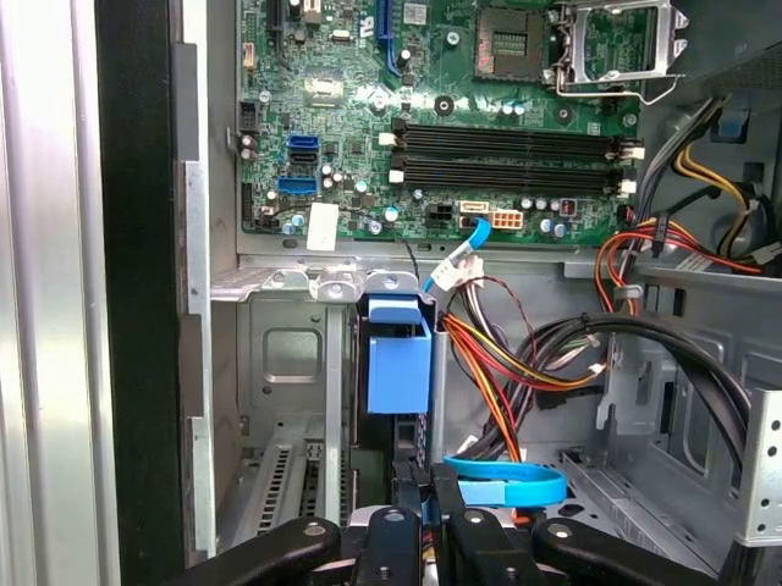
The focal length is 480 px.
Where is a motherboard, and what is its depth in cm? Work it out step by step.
Pixel: (413, 115)
Edge pixels: (237, 115), (637, 124)
Span in pixels = sqrt((637 - 237)^2 + (124 - 115)^2) = 400 px
Physical span ≈ 24.2 cm
Depth = focal length * physical span / span in pixels = 480 * 24.2 / 400 = 29.0 cm
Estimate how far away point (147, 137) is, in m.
0.13
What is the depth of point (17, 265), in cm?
12.8
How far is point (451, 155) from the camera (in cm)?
28.9
